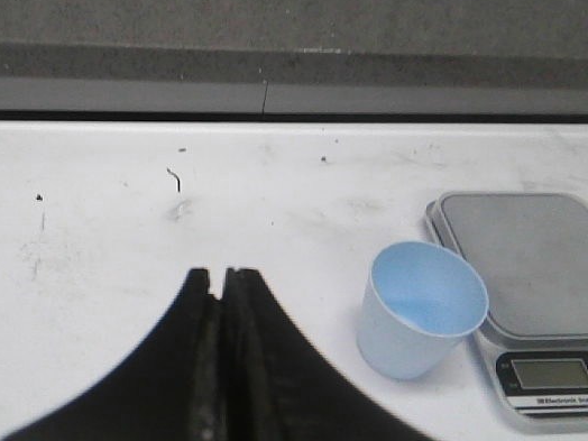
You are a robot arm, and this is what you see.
Looking at the small pale blue plastic cup at column 424, row 297, how wide is it in cm? Number only.
10.0
From where this photo was taken, how far away is the scale at column 524, row 240 in cm? Number only.
45.7
Estimate the distance from the camera to the small pale blue plastic cup at column 424, row 297. I need it in cm. Number only.
41.9
